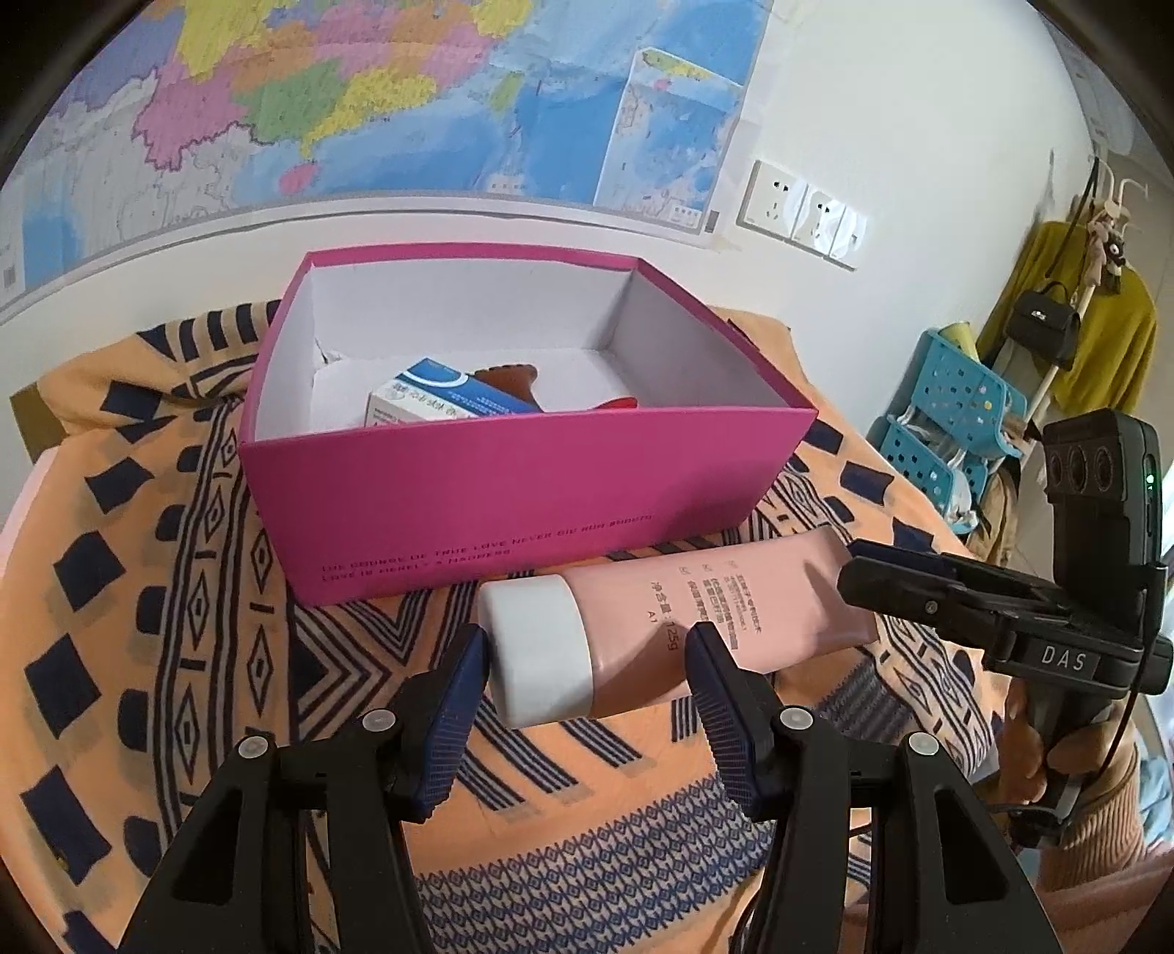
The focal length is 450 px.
Seen through the front of a slide of this image, which side holds the blue perforated basket at (x=960, y=395), left or right?
right
Would the horizontal pixel coordinate of the centre be larger than that of the blue perforated basket at (x=960, y=395)?
no
In normalised coordinates running from -1 at the left edge to +1 at the right edge, is the magenta cardboard box at (x=365, y=511)'s horizontal coordinate positive or negative?
negative
